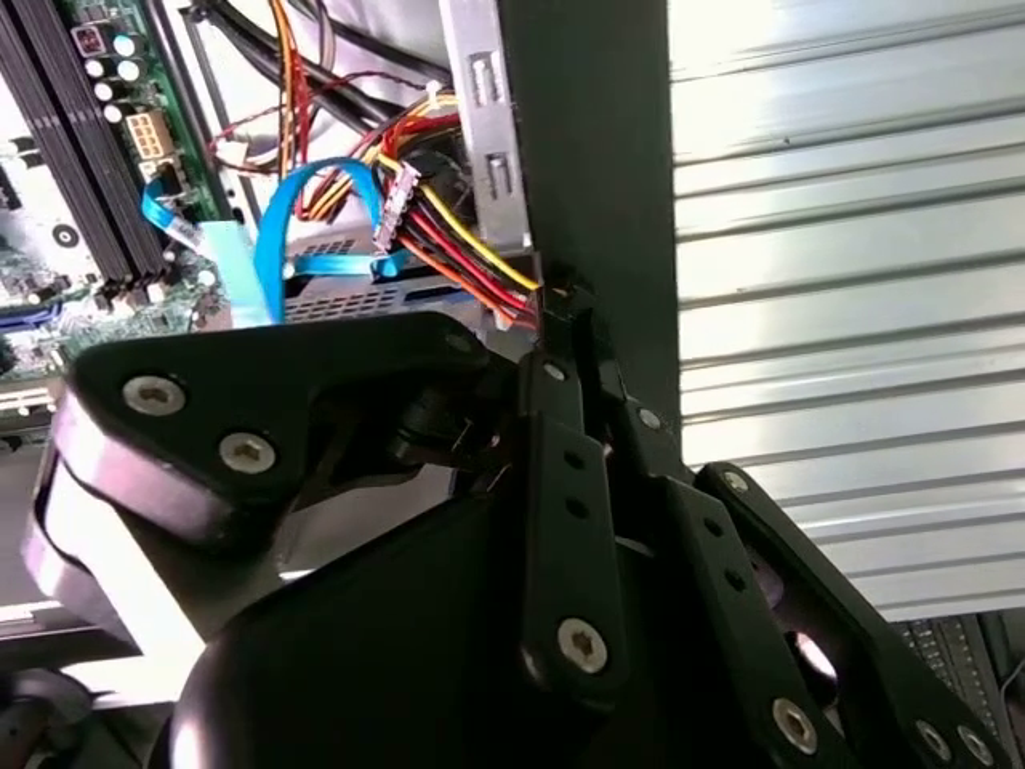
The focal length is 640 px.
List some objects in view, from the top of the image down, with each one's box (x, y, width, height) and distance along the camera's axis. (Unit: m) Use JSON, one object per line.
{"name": "black cable", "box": [288, 0, 164, 85], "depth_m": 0.289}
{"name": "black cable", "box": [207, 0, 197, 123], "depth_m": 0.242}
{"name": "green motherboard", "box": [0, 0, 224, 453], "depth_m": 0.282}
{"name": "black cable", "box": [205, 8, 165, 127], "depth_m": 0.248}
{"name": "white cable connector", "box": [216, 139, 34, 26], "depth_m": 0.300}
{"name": "blue ribbon cable", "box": [253, 157, 130, 167], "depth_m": 0.148}
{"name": "blue ribbon cable", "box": [141, 179, 35, 52], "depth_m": 0.264}
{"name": "blue ribbon cable", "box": [202, 219, 70, 109], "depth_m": 0.124}

